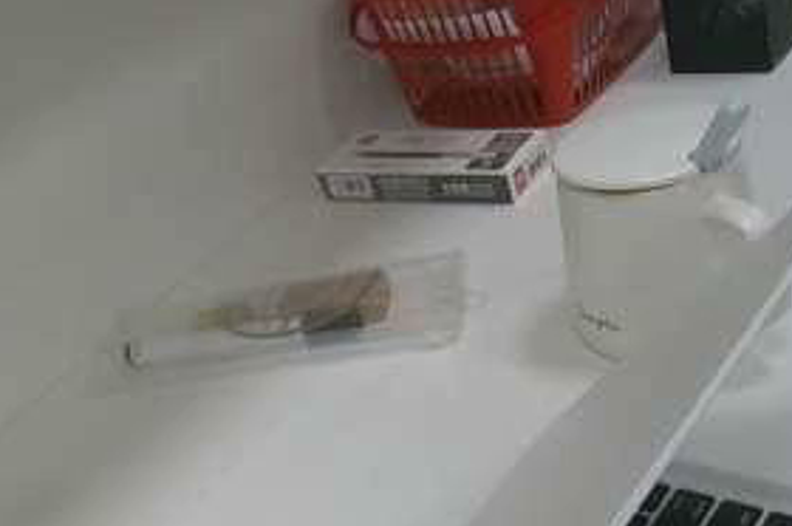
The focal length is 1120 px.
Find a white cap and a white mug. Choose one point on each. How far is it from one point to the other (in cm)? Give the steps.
White cap: at (632, 154), depth ≈ 49.1 cm
White mug: at (651, 224), depth ≈ 47.8 cm
Difference in the image plane ≈ 3.3 cm
Depth difference = 49.1 - 47.8 = 1.3 cm
Straight-line distance = √(difference in the image plane² + depth difference²) = √(3.3² + 1.3²) = 3.5 cm
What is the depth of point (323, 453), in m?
0.542
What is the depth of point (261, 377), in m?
0.614
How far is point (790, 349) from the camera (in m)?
0.505
